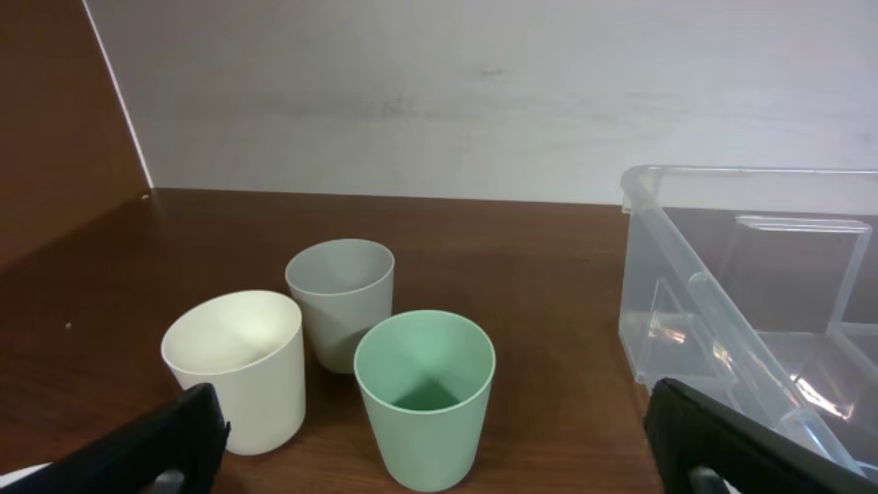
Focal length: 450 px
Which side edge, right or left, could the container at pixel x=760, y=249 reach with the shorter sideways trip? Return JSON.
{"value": "right"}
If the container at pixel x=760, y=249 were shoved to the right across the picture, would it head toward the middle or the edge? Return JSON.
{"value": "the edge"}
